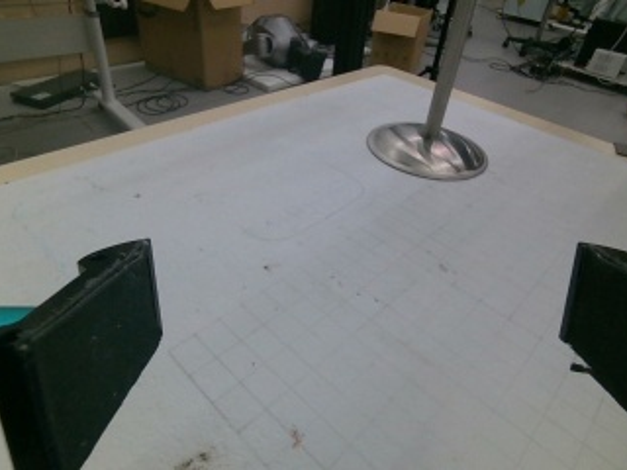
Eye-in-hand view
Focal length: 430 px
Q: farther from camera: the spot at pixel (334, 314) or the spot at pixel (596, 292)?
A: The spot at pixel (334, 314).
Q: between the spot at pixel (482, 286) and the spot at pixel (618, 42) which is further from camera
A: The spot at pixel (618, 42).
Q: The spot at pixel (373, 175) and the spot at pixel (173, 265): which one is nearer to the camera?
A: The spot at pixel (173, 265).
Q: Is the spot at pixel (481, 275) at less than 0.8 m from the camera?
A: Yes.
